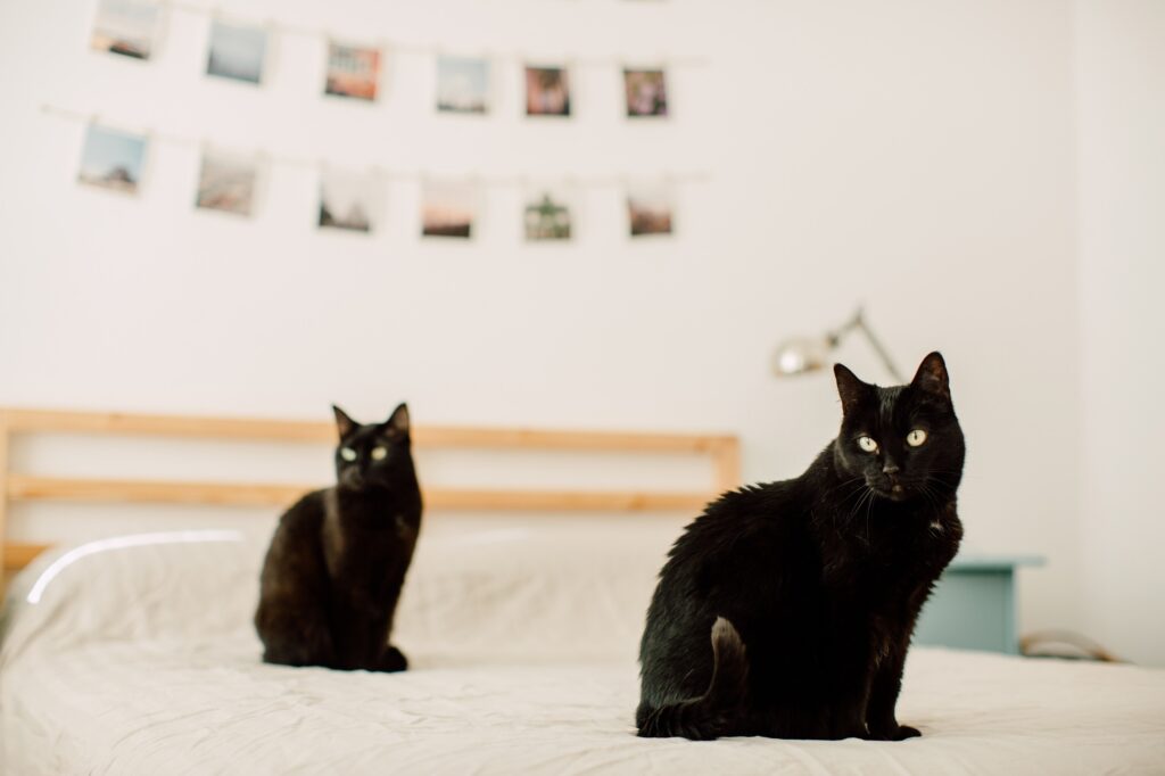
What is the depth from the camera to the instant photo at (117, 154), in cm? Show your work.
Opposite edges: (82, 152), (143, 165)
Physical size parallel to the image plane: about 17.0 cm
Apparent size = sqrt((143 - 82)^2 + (165 - 152)^2) = 62 px
Focal length: about 1010 px
Depth = focal length * physical size / apparent size = 1010 * 17.0 / 62 = 276.9 cm
